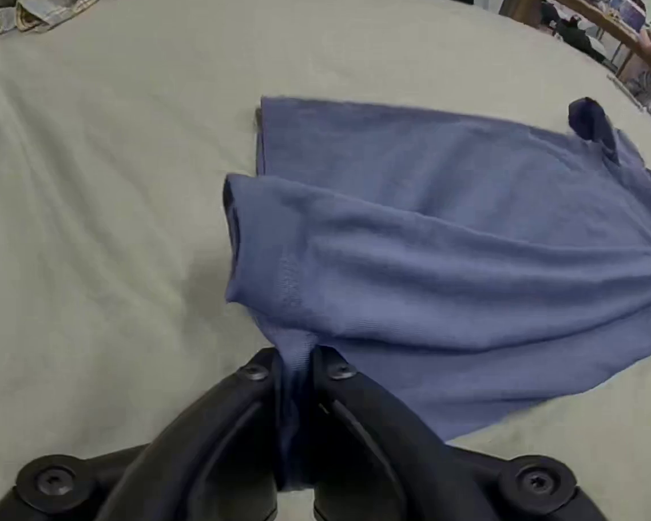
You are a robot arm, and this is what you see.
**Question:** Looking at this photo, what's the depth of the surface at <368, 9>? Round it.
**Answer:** 46 cm

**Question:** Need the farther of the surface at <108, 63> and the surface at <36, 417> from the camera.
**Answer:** the surface at <108, 63>

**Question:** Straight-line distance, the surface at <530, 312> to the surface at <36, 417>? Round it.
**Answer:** 29 cm

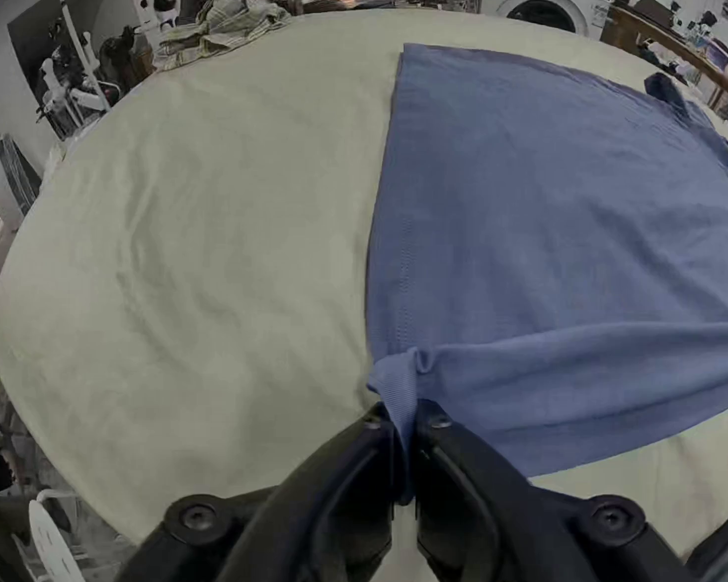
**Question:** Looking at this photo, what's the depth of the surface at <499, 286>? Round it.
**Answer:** 14 cm

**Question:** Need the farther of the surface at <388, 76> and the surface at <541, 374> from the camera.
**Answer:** the surface at <388, 76>

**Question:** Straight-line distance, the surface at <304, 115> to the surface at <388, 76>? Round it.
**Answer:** 11 cm

